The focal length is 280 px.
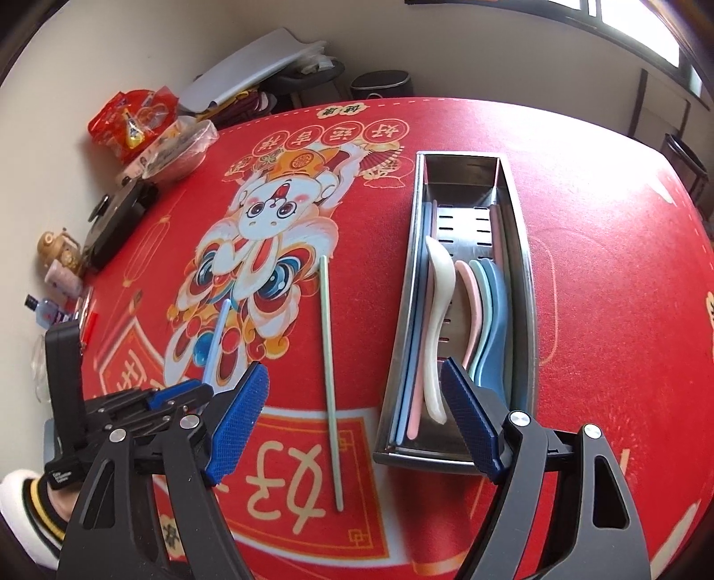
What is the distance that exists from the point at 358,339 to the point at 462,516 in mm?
166

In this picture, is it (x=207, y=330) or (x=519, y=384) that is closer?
(x=519, y=384)

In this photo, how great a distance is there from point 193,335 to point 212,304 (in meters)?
0.043

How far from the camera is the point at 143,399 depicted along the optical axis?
185mm

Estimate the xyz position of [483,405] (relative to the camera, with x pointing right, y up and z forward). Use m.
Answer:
(0.045, -0.037, 0.082)

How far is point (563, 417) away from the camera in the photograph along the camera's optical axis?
5.83 inches

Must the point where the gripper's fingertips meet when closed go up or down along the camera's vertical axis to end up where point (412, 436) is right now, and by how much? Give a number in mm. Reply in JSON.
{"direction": "down", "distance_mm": 62}

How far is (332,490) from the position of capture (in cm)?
17.0

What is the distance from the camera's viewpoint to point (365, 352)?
0.716ft

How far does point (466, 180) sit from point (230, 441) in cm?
31.2

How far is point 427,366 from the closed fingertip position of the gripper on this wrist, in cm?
7.9

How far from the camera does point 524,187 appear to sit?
0.834ft

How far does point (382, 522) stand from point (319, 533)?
5.1 centimetres

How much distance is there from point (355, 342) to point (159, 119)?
847 mm

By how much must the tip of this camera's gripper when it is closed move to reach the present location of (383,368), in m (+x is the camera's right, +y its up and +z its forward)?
(0.023, -0.019, 0.079)

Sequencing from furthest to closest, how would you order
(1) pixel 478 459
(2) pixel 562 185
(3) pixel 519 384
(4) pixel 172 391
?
1. (2) pixel 562 185
2. (4) pixel 172 391
3. (3) pixel 519 384
4. (1) pixel 478 459

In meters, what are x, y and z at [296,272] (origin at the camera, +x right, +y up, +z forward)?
(-0.056, 0.024, 0.274)

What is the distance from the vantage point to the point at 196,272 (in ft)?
1.052

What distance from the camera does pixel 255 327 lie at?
0.839 feet

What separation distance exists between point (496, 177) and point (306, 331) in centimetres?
25.4

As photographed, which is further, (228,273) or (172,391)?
(228,273)

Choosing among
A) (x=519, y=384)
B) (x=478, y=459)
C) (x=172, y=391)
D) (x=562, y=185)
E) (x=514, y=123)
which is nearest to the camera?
(x=478, y=459)

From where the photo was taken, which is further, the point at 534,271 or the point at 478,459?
the point at 534,271

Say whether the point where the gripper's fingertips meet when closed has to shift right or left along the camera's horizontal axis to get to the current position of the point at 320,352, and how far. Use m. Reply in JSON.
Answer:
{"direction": "left", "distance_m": 0.027}

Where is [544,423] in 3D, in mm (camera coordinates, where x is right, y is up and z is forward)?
(143, -94, 152)

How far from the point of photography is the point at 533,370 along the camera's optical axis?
14.0cm

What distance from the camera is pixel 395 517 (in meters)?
0.150
